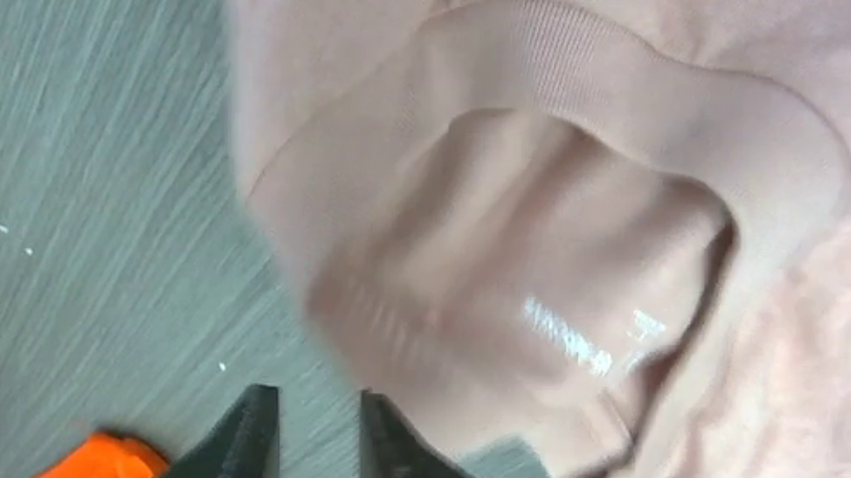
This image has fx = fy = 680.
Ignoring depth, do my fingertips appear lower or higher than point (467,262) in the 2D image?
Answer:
lower
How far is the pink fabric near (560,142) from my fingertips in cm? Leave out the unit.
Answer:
10.7
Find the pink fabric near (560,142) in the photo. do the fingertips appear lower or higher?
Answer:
lower
